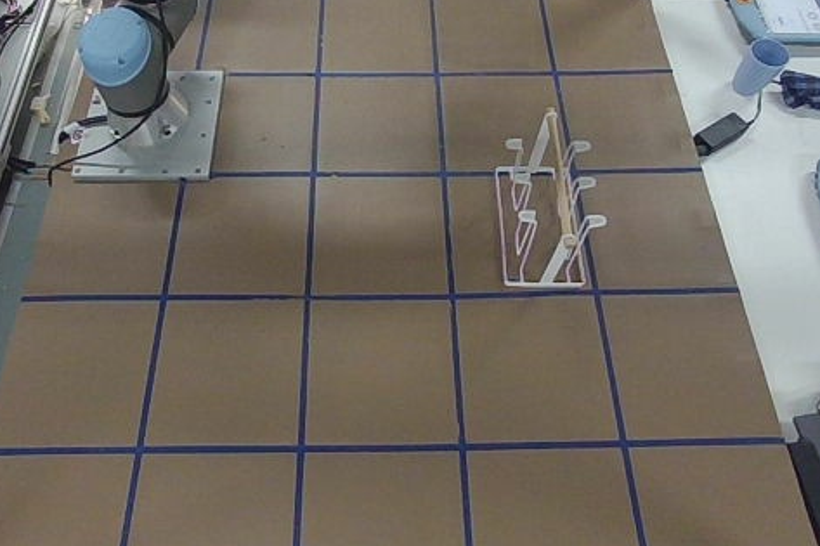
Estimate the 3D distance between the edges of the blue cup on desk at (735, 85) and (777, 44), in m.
0.111
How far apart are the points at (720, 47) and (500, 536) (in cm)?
114.7
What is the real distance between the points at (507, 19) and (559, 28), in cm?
11.1
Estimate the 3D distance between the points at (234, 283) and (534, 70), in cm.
72.9
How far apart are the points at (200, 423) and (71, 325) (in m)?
0.276
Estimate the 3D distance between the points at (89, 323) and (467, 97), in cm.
79.6
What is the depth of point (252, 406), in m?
0.977
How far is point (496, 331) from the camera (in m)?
1.032
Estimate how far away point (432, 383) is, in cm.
99.1
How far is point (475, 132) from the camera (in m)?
1.225
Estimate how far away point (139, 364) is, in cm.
100.6
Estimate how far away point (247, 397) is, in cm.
98.3
